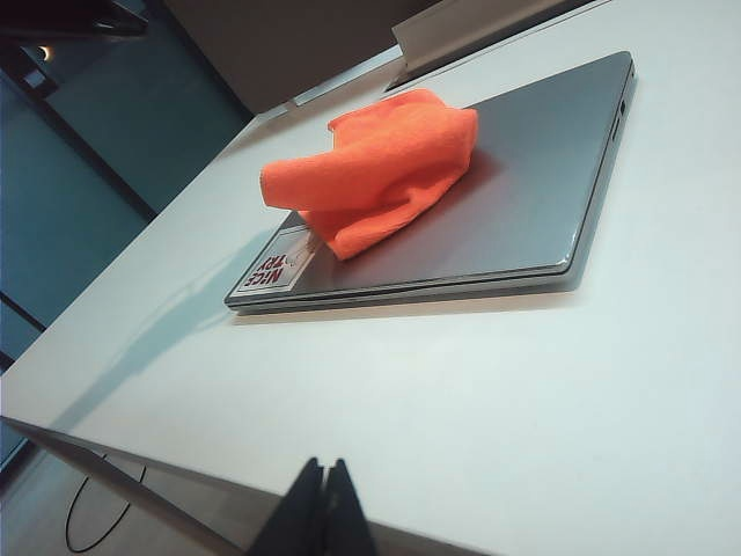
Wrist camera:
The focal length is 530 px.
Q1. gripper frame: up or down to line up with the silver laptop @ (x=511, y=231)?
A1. Down

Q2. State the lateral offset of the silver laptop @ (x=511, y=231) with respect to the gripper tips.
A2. Right by 84 mm

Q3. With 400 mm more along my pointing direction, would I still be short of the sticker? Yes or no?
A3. No

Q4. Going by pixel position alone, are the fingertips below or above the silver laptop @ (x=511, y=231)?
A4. Below

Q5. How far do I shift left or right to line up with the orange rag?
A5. Right by 20 mm

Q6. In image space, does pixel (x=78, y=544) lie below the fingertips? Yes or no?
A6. Yes

